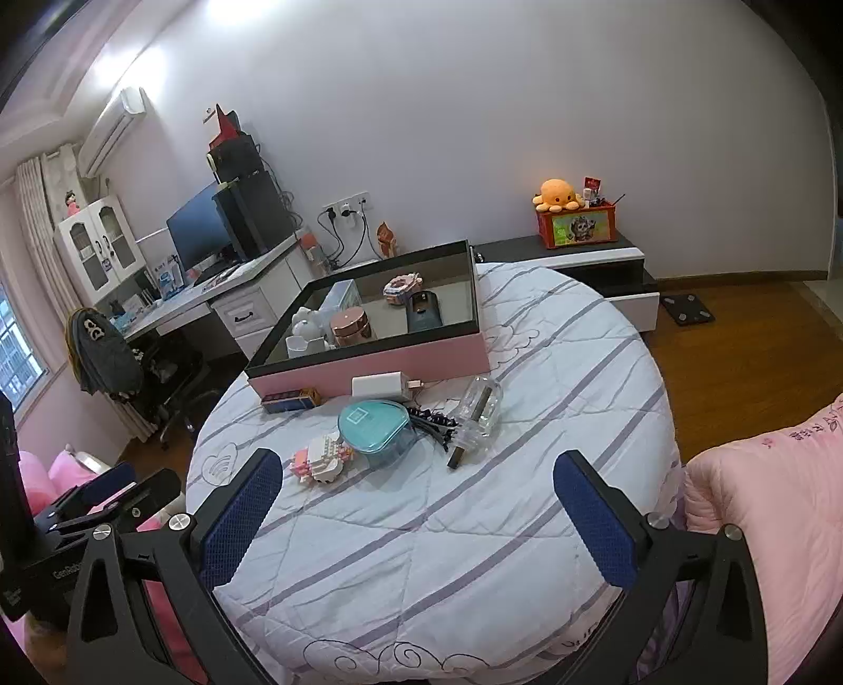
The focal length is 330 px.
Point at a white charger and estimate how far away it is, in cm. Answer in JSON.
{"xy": [382, 386], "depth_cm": 29.9}
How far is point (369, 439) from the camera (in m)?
0.254
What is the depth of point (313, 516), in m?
0.238
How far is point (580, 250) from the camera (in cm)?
113.5
